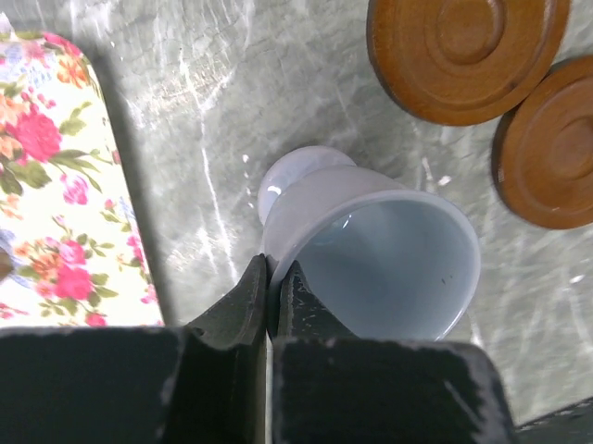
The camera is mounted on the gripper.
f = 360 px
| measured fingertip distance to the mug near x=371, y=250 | 6 cm |
